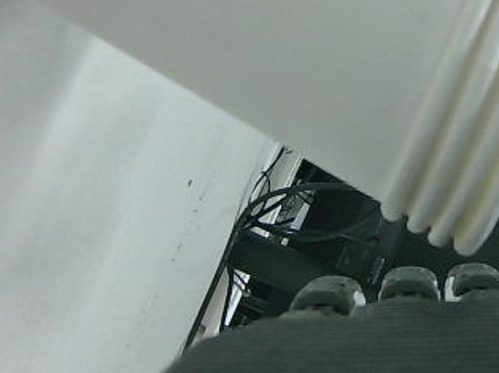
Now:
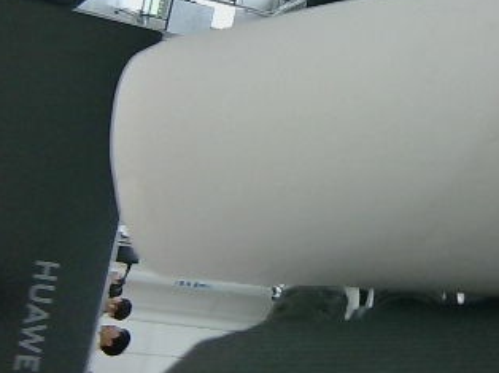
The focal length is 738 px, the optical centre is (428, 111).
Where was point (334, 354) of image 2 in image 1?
on the gripper
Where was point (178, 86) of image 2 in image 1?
out of view
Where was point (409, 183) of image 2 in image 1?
out of view
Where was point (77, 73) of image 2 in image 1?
out of view
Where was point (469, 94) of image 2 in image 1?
out of view
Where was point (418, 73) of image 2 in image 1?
out of view
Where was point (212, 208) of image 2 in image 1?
out of view
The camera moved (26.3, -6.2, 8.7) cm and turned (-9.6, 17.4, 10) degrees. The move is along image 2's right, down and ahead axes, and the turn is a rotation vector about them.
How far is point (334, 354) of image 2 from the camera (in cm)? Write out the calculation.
In image 1: it moves with the camera, so can't triangulate
Estimated depth ≈ 9.0 cm
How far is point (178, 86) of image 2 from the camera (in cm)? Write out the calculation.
In image 1: out of view, so can't triangulate
Estimated depth ≈ 13.1 cm
